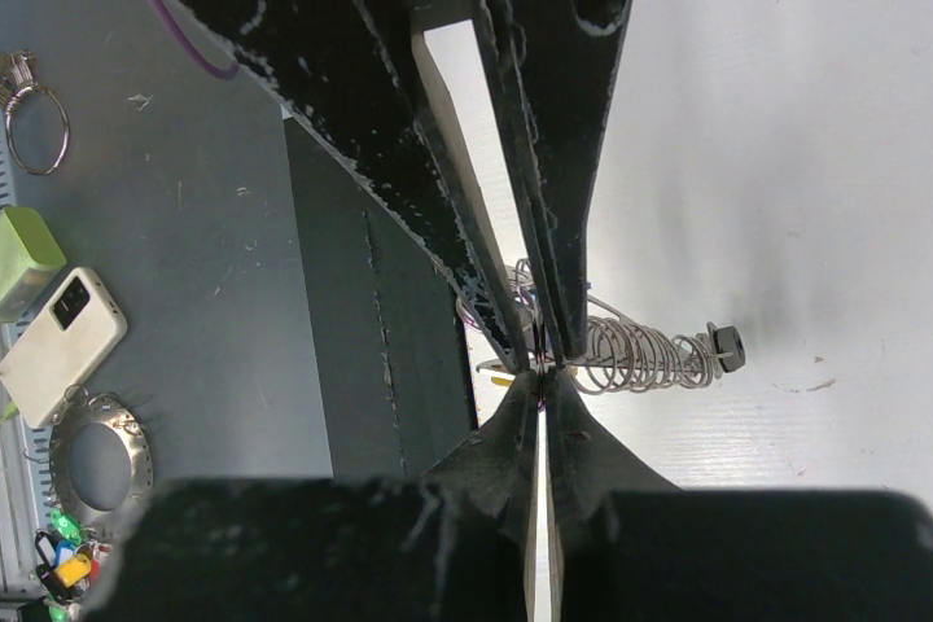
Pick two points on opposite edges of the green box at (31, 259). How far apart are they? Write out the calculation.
Physical size ≈ 9.1 cm
Edges: (31, 209), (31, 303)
Size in pixels = 303 − 209 = 94 px
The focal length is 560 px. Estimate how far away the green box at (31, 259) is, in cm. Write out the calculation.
Distance = focal length × physical size ÷ size in pixels = 560 × 9.1 ÷ 94 = 54.2 cm
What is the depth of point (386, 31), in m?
0.070
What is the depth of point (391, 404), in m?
0.432
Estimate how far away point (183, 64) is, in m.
0.480
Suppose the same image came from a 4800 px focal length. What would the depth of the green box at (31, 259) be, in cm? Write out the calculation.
Distance = focal length × physical size ÷ size in pixels = 4800 × 9.1 ÷ 94 = 464.7 cm
